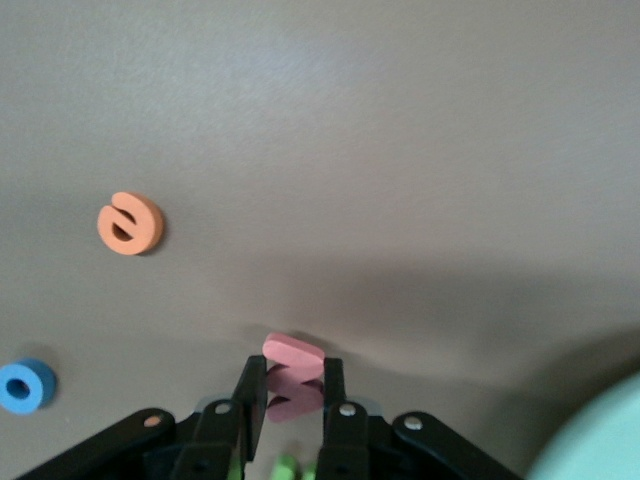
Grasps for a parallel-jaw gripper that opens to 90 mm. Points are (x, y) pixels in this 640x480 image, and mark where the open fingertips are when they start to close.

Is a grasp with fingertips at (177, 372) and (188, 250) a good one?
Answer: No

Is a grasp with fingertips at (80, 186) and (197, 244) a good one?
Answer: Yes

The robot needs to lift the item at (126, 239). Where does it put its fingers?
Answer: [[122, 167], [144, 275]]

